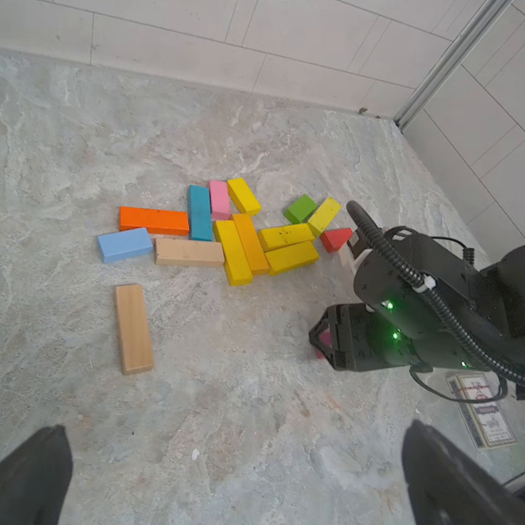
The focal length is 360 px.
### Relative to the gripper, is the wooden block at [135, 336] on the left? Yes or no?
yes

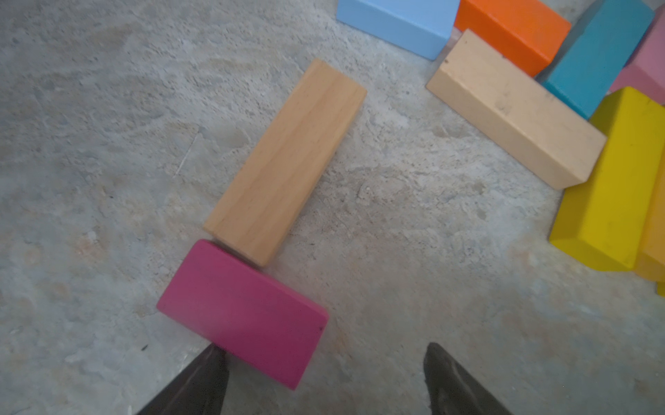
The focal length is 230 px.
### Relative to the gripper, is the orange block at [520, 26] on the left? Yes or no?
no

